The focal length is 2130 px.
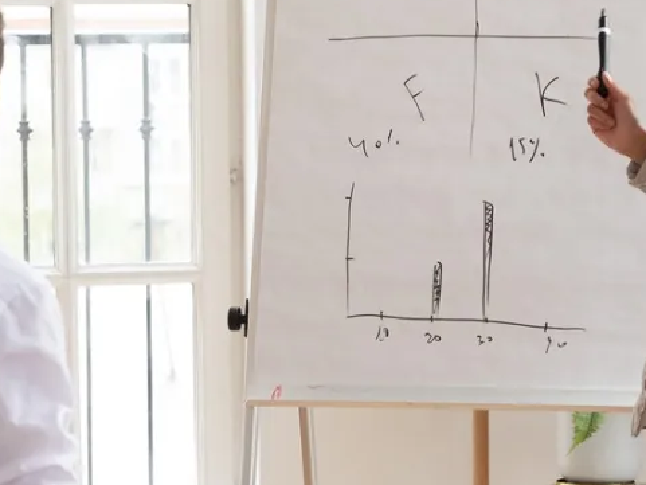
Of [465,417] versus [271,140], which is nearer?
[271,140]

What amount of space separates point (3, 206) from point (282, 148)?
3.57 ft

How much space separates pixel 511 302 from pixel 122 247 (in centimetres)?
122

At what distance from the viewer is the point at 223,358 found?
4.18 m

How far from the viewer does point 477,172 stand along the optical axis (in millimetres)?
3207

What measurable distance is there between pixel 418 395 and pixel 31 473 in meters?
1.42

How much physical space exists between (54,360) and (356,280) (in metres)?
1.39

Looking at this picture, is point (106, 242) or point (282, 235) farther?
point (106, 242)

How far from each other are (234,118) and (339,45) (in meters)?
0.92

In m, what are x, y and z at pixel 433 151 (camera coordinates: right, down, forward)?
(0.17, -0.14, 3.22)

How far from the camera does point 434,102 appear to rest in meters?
3.23

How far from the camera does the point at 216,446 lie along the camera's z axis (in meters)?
4.21

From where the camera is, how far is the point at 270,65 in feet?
10.7

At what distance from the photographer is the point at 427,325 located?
126 inches

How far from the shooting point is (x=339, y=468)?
4.12 metres

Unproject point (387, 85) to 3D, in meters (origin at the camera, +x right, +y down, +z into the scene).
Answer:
(0.10, -0.24, 3.24)

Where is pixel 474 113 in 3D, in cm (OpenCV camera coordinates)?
(23, -19, 322)

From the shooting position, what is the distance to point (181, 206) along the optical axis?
4201 millimetres

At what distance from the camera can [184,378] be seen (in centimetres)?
423

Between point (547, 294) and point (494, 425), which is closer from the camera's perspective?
point (547, 294)

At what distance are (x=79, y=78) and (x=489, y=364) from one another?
132 centimetres
